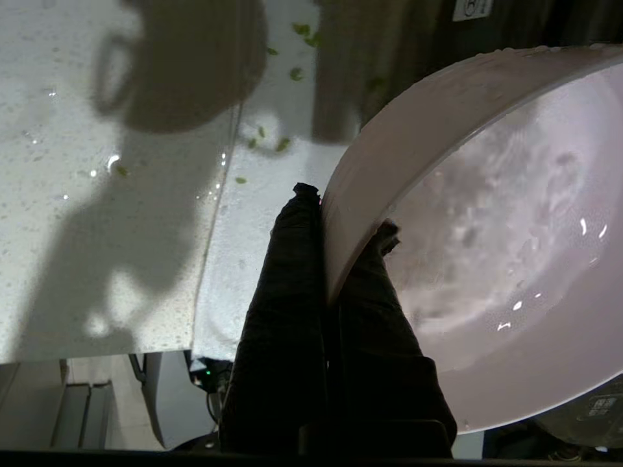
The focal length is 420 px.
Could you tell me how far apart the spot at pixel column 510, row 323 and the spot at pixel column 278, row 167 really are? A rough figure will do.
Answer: 221 millimetres
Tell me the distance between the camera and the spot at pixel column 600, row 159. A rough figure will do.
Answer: 161 millimetres
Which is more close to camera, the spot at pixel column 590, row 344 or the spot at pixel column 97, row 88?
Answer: The spot at pixel column 590, row 344
